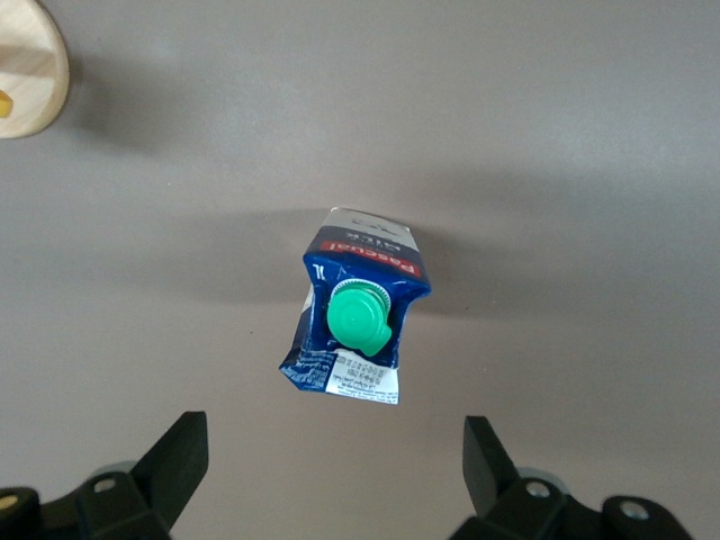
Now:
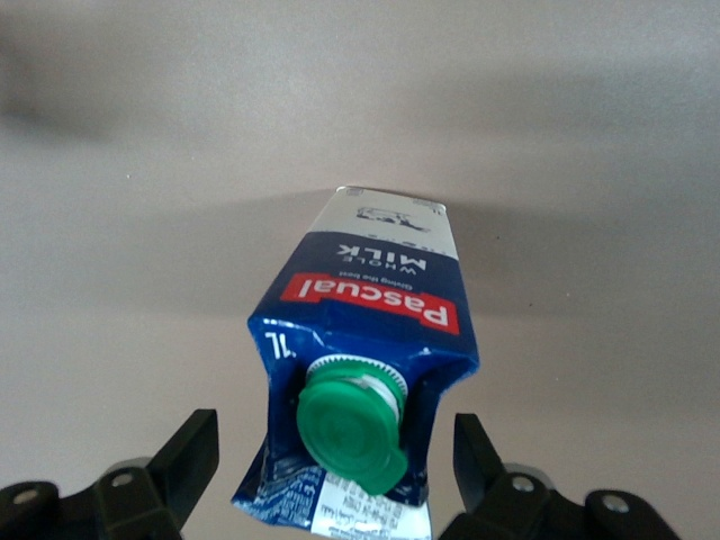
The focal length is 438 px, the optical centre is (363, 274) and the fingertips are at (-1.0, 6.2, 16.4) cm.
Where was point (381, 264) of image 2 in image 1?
[374, 244]
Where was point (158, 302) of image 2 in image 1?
[175, 286]
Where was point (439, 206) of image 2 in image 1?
[405, 227]
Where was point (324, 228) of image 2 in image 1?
[333, 224]
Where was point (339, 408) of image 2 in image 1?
[354, 303]
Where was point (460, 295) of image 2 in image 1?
[420, 264]
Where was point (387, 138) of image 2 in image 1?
[372, 178]
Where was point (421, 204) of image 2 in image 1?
[393, 223]
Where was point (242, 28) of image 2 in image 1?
[276, 89]
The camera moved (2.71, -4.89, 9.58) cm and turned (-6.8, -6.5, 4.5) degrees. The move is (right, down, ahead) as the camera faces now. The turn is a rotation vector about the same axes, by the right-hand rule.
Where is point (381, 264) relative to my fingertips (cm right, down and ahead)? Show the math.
Same point in image 1: (374, 244)
Lens distortion: small
With the camera's turn undone = (374, 244) rotated by (6.8, 6.5, -4.5) degrees = (420, 188)
Shift in y = 188 − 264 = -76 px
Pixels from centre = 188 − 274 = -86 px
Depth = (focal length × move down − pixels from centre × move ahead) / shift = (438 × (-4.89) − (-86) × 9.58) / (-76) = (-2141.82 − (-823.88)) / (-76) = -1317.94 / (-76) = 17.3 cm
Right of the camera = (x − centre x) × depth / focal length = (381 − 363) × 17.3 / 438 = 0.7 cm
Down from the camera = (y − centre y) × depth / focal length = (264 − 274) × 17.3 / 438 = -0.4 cm
From the fingertips = (right, down, depth) − fingertips = (0.7, -0.4, 17.3) − (-1.0, 6.2, 16.4) = (1.7, -6.6, 0.9) cm
Between the fingers? no
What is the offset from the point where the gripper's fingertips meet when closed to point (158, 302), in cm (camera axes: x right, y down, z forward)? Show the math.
Same point in image 1: (175, 286)
Lens distortion: small
With the camera's turn undone = (175, 286) rotated by (6.8, 6.5, -4.5) degrees = (230, 247)
Shift in x = 230 − 158 = 72 px
Pixels from centre = 230 − 363 = -133 px
Depth = (focal length × move right − pixels from centre × move ahead) / shift = (438 × 2.71 − (-133) × 9.58) / 72 = (1186.98 − (-1274.14)) / 72 = 2461.12 / 72 = 34.2 cm
Right of the camera ≈ -16.2 cm
Down from the camera ≈ 2.1 cm
From the fingertips = (right, down, depth) − fingertips = (-16.2, 2.1, 34.2) − (-1.0, 6.2, 16.4) = (-15.2, -4.1, 17.8) cm
Between the fingers? no
